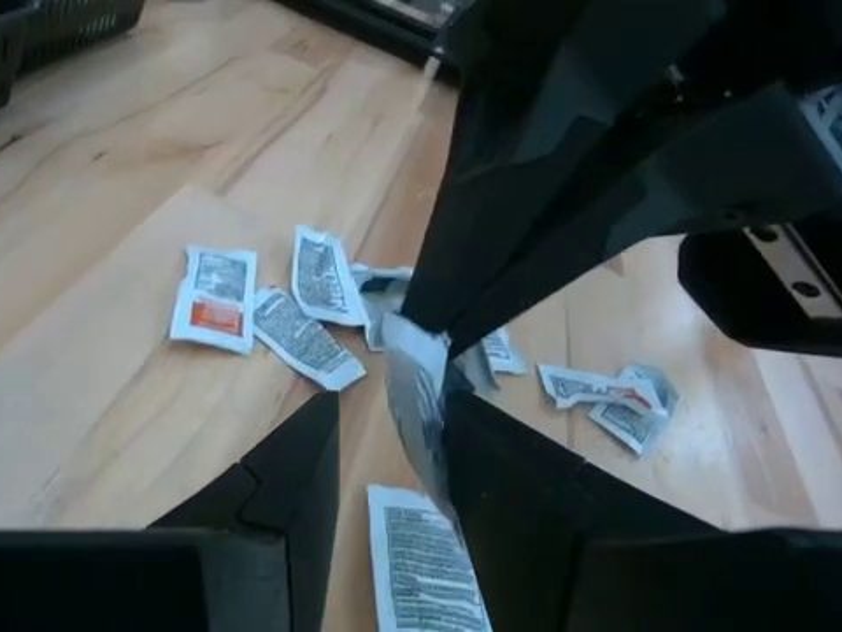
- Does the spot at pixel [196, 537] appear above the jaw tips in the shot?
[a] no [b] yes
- [a] no
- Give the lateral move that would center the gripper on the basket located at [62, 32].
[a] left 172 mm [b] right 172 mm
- [a] left 172 mm
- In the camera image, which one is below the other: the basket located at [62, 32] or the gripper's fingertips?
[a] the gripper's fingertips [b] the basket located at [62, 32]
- [a] the gripper's fingertips
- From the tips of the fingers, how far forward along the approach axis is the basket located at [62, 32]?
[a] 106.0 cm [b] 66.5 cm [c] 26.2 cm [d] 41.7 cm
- [c] 26.2 cm
